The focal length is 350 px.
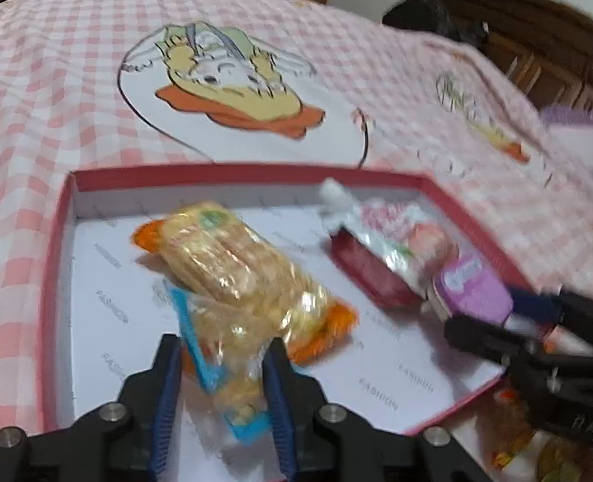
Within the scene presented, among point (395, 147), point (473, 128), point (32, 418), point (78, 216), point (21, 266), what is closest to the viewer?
point (32, 418)

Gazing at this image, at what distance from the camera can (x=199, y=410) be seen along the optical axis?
0.116 metres

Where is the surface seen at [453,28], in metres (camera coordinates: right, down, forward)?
(0.615, -0.756, 1.008)

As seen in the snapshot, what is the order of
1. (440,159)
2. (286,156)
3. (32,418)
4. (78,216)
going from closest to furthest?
(32,418)
(78,216)
(286,156)
(440,159)

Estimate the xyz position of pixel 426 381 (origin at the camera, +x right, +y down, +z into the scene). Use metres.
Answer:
(0.069, 0.068, 0.159)

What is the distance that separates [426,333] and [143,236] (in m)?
0.164

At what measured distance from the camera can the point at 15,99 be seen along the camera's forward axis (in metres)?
0.228

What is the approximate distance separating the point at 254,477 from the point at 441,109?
0.660m

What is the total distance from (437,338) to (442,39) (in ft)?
3.559

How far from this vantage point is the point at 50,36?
0.310 meters

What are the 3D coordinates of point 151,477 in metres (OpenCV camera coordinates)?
(-0.027, 0.049, 0.056)

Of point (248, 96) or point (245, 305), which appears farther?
point (248, 96)

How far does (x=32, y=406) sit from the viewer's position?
0.287 ft

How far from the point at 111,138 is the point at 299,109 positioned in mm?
227

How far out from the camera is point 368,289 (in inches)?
7.68

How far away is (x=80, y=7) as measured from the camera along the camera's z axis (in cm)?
37.0

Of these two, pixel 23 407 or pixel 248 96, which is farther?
pixel 248 96

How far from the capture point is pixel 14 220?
14.5 cm

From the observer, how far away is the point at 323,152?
32.5cm

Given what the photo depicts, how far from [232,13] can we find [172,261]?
1.695 feet

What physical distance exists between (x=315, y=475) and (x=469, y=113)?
0.775 m

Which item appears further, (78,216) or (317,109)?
(317,109)

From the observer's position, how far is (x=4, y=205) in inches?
5.99
